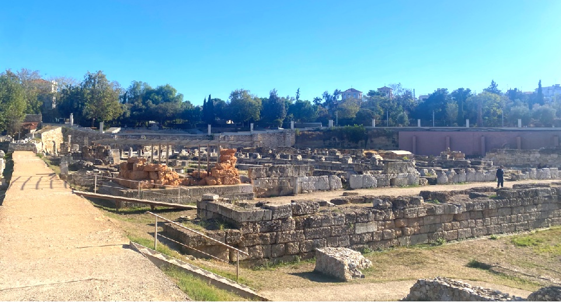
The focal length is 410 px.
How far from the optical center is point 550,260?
33.5 feet

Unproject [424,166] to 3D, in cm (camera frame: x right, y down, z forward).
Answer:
(1008, 107, 2891)

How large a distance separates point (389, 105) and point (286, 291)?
72.6m

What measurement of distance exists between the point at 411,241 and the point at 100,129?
51.3 metres

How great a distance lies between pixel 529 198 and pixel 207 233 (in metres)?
10.9

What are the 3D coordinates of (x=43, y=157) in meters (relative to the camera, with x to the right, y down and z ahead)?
(-17.65, 0.48, 30.66)

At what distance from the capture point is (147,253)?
6406 mm

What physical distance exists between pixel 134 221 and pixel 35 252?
5078mm

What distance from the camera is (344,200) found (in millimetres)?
13562

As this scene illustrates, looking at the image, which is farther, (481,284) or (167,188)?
(167,188)

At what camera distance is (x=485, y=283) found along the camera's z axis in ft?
26.5

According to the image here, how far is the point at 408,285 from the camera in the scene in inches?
309

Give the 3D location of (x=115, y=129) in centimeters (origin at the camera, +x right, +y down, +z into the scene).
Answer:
(-2413, -317, 6034)

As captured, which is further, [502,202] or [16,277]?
[502,202]

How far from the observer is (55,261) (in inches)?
217

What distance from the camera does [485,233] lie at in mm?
12633

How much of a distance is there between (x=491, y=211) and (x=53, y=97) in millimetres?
69826

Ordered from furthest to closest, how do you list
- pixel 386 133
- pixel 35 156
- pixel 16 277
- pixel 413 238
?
pixel 386 133 > pixel 35 156 > pixel 413 238 > pixel 16 277

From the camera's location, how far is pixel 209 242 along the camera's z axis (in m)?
8.39

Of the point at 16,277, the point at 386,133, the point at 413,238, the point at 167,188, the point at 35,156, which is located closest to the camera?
the point at 16,277

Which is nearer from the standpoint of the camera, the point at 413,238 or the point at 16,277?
the point at 16,277

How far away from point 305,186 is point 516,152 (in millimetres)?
26883

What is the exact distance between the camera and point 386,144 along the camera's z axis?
60125 mm
